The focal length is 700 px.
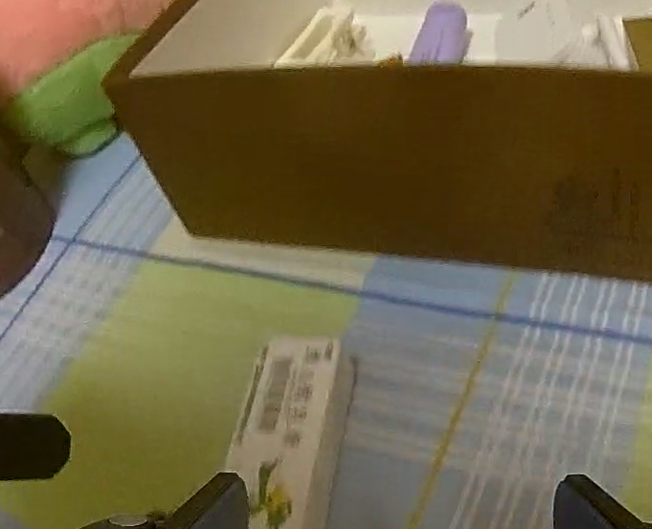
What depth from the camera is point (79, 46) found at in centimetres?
46.4

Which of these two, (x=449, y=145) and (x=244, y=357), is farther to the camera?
(x=244, y=357)

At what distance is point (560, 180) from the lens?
28.2cm

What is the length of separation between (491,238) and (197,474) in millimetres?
175

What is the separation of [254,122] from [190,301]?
118 mm

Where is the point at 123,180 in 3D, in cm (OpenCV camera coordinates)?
(-14.5, -6.1, 49.6)

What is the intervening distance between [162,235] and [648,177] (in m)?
0.292

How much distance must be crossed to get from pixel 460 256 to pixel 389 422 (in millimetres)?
93

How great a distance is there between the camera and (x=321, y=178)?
0.340 m

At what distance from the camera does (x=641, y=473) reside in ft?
0.832

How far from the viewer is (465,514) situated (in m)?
0.267

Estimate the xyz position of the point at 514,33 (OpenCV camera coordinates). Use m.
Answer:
(0.112, -0.143, 0.412)

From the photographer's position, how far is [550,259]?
1.066 feet

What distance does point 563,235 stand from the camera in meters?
0.307

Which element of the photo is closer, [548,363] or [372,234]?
[548,363]

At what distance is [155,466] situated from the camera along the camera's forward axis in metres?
0.326

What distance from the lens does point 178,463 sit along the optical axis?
0.323m

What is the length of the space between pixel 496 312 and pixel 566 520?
0.213m

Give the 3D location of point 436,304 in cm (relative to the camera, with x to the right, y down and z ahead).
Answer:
(5.3, 1.9, 34.2)

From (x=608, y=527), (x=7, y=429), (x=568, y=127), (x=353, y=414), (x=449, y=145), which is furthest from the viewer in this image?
(x=353, y=414)

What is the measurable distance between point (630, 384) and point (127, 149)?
1.287 feet

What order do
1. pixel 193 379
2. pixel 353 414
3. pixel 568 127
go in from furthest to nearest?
pixel 193 379 → pixel 353 414 → pixel 568 127

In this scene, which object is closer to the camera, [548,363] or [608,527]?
[608,527]
